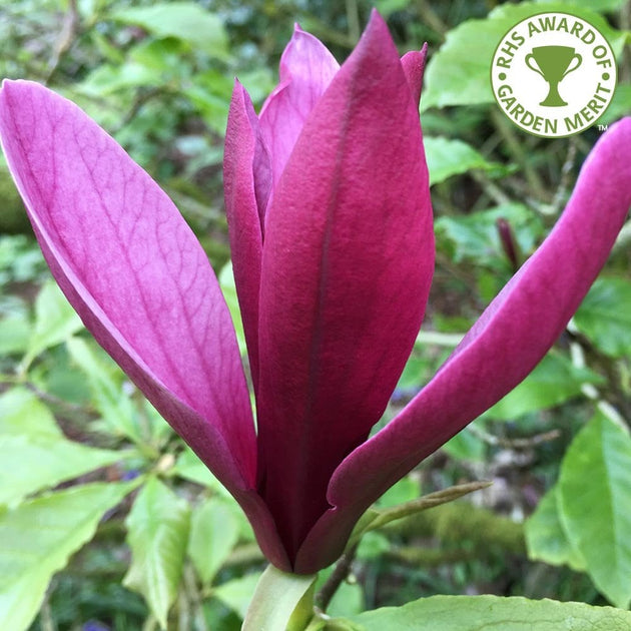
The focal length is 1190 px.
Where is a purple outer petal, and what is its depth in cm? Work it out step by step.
Position in the image: (342, 278)
Endpoints: (289, 555), (382, 22)
Span in pixels = sqrt((382 - 289)^2 + (555 - 22)^2) = 541 px
Real span ≈ 10.6 cm
Distance from the camera = focal length * real span / span in pixels = 1190 * 10.6 / 541 = 23.3 cm
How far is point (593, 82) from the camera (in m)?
0.321
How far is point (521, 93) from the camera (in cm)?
32.4
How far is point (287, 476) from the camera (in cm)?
26.4
